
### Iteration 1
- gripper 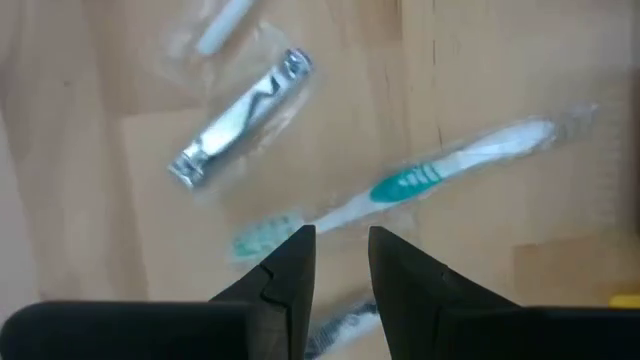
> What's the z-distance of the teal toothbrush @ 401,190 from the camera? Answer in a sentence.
In camera coordinates, the teal toothbrush @ 401,190 has a depth of 14.7 centimeters.
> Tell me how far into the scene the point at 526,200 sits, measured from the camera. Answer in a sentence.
The image puts the point at 526,200 at a depth of 15.9 centimeters.
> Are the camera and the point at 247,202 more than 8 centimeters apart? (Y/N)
Y

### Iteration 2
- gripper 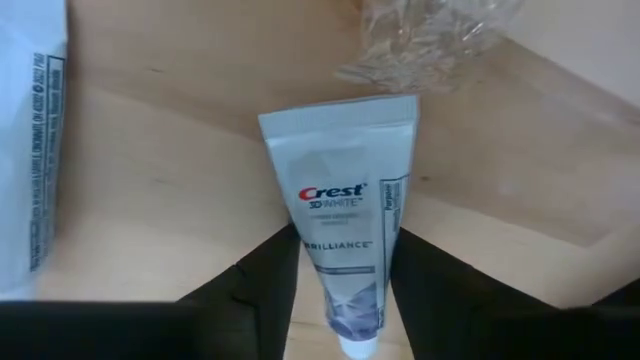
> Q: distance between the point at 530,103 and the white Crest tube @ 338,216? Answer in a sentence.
The point at 530,103 and the white Crest tube @ 338,216 sit about 5.2 centimeters from each other.
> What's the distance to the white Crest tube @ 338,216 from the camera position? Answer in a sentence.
The white Crest tube @ 338,216 is at a depth of 8.1 centimeters.
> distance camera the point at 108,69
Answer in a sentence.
In camera coordinates, the point at 108,69 has a depth of 6.9 centimeters.
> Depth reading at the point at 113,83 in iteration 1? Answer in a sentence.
The depth of the point at 113,83 in iteration 1 is 14.4 centimeters.
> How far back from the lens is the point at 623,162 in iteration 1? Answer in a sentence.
The distance between the lens and the point at 623,162 in iteration 1 is 16.0 centimeters.

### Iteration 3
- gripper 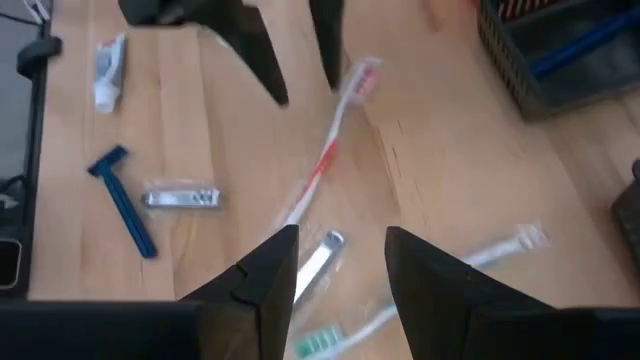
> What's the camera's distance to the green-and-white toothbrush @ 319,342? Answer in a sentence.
In this image, the depth of the green-and-white toothbrush @ 319,342 is roughly 21.2 centimeters.
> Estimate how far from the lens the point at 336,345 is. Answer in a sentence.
Along the camera's viewing axis, the point at 336,345 is 20.9 centimeters out.
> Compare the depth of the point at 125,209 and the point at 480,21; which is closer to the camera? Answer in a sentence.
Between the point at 125,209 and the point at 480,21, the lens is nearest to the point at 480,21.
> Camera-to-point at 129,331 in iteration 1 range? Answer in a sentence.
The z-distance from the camera to the point at 129,331 in iteration 1 is 3.5 centimeters.

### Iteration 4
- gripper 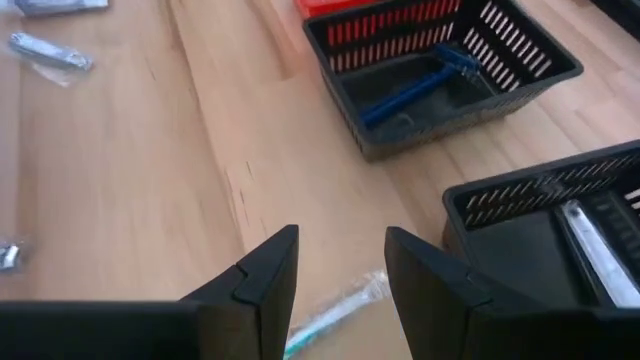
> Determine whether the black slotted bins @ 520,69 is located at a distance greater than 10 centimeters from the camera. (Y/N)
Y
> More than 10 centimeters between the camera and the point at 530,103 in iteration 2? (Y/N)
N
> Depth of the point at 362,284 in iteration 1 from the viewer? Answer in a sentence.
The image puts the point at 362,284 in iteration 1 at a depth of 15.8 centimeters.
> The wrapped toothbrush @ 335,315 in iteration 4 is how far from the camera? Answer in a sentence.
The wrapped toothbrush @ 335,315 in iteration 4 sits 18.9 centimeters from the camera.
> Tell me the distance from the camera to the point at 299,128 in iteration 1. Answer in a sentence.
The distance between the camera and the point at 299,128 in iteration 1 comes out to 15.0 centimeters.
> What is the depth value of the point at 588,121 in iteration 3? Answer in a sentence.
From where the picture was taken, the point at 588,121 in iteration 3 is about 21.9 centimeters away.
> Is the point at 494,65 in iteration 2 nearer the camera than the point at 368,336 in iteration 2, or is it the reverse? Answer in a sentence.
Of the point at 494,65 in iteration 2 and the point at 368,336 in iteration 2, the lower depth value goes to the point at 494,65 in iteration 2.
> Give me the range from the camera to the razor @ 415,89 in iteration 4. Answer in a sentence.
The z-distance from the camera to the razor @ 415,89 in iteration 4 is 25.5 centimeters.
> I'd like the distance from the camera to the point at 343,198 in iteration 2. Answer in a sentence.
Relative to the camera, the point at 343,198 in iteration 2 sits at a depth of 7.9 centimeters.
